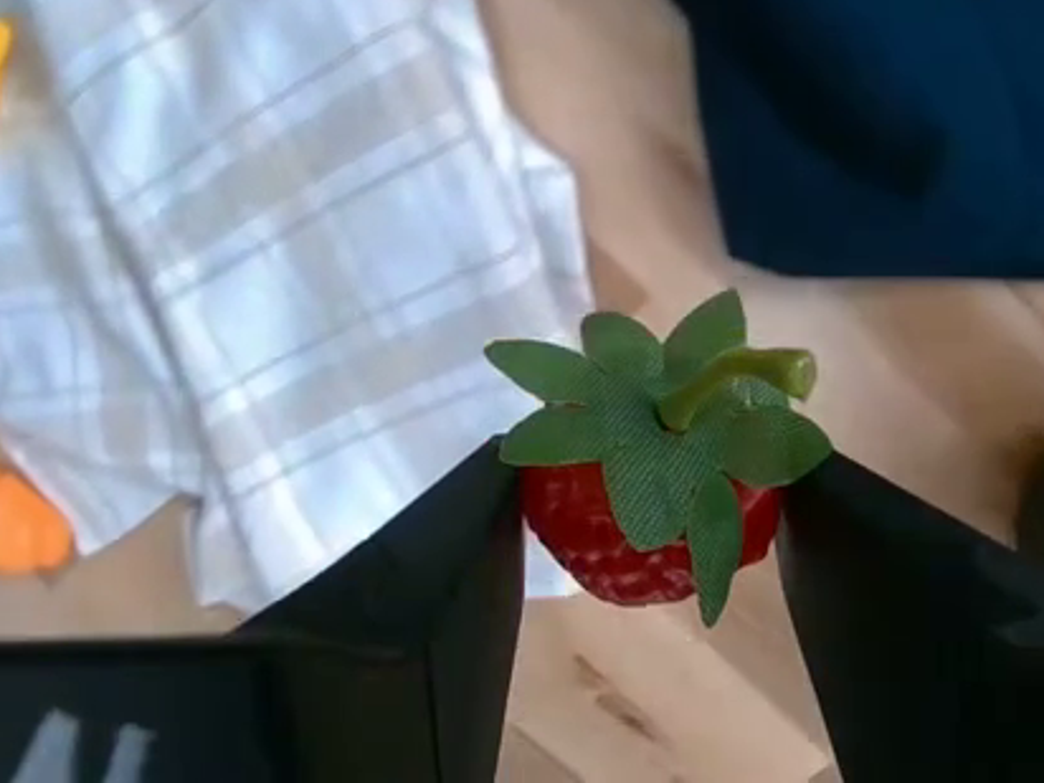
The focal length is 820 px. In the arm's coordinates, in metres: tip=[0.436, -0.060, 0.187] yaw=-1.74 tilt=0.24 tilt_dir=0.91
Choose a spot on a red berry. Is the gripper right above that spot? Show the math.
Red berry: pixel (627, 535)
Spot straight below the gripper: (661, 465)
Gap right in the picture ≈ -0.001 m
Gap up in the picture ≈ 0.001 m
Picture right, in the arm's axes = (cos(yaw), sin(yaw)) = (cos(-1.74), sin(-1.74)) = (-0.168, -0.986)
Picture up, in the arm's axes = (-sin(yaw), cos(yaw)) = (0.986, -0.168)
Move = gap right × picture right + gap up × picture up = -0.001 × (-0.168, -0.986) + 0.001 × (0.986, -0.168) = (0.001, 0.001) m
Target = tip + move = (0.436, -0.060) + (0.001, 0.001) = (0.437, -0.059) m
Length of the move = √(0.001² + 0.001²) = 0.001 m
Lined up (within 0.02 m)? 0.001 < 0.02, so yes
